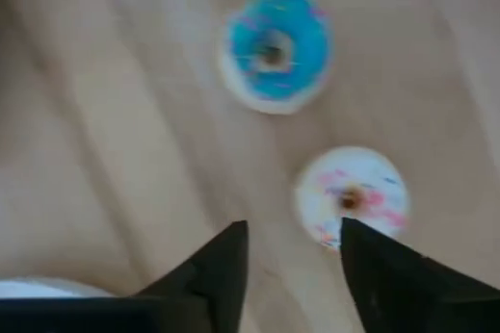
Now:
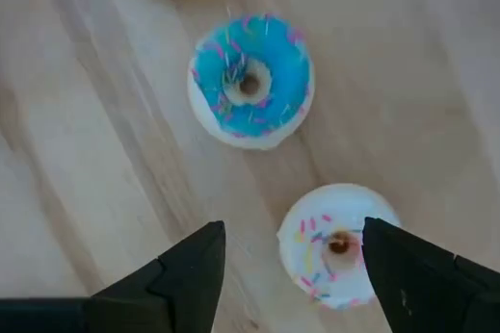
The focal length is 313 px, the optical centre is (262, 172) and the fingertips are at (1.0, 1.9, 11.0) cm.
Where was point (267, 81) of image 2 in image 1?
[291, 52]
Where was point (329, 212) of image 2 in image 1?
[340, 170]
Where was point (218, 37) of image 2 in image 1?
[249, 11]
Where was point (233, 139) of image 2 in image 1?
[259, 102]
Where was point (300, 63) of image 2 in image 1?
[320, 36]
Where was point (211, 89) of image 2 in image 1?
[240, 57]
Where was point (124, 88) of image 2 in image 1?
[160, 56]
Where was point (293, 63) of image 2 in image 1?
[314, 36]
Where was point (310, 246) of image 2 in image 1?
[323, 199]
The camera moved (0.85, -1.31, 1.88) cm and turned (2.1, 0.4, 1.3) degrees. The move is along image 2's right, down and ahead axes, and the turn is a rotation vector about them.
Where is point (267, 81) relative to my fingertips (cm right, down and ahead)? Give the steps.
Same point in image 1: (291, 52)
Lens distortion: small
Corrected for the turn = (291, 52) rotated by (-2.1, -0.4, -1.3) degrees = (286, 64)
Disparity in x = 286 - 267 = 19 px
Pixels from centre = 286 - 262 = 24 px
Depth = (focal length * move right - pixels from centre * move ahead) / disparity = (313 * 0.85 - 24 * 1.88) / 19 = (266.05 - 45.12) / 19 = 220.93 / 19 = 11.6 cm
Right of the camera = (x - centre x) * depth / focal length = (267 - 262) * 11.6 / 313 = 0.2 cm
Down from the camera = (y - centre y) * depth / focal length = (81 - 172) * 11.6 / 313 = -3.4 cm
From the fingertips = (right, down, depth) - fingertips = (0.2, -3.4, 11.6) - (1.0, 1.9, 11.0) = (-0.8, -5.3, 0.6) cm
Between the fingers? no
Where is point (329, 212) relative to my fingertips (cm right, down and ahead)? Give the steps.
Same point in image 1: (340, 170)
Lens distortion: small
Corrected for the turn = (340, 170) rotated by (-2.1, -0.4, -1.3) degrees = (338, 180)
Disparity in y = 180 - 212 = -32 px
Pixels from centre = 180 - 172 = 8 px
Depth = (focal length * move down - pixels from centre * move ahead) / disparity = (313 * (-1.31) - 8 * 1.88) / (-32) = (-410.03 - 15.04) / (-32) = -425.07 / (-32) = 13.3 cm
Right of the camera = (x - centre x) * depth / focal length = (329 - 262) * 13.3 / 313 = 2.8 cm
Down from the camera = (y - centre y) * depth / focal length = (212 - 172) * 13.3 / 313 = 1.7 cm
From the fingertips = (right, down, depth) - fingertips = (2.8, 1.7, 13.3) - (1.0, 1.9, 11.0) = (1.8, -0.2, 2.3) cm
Between the fingers? no
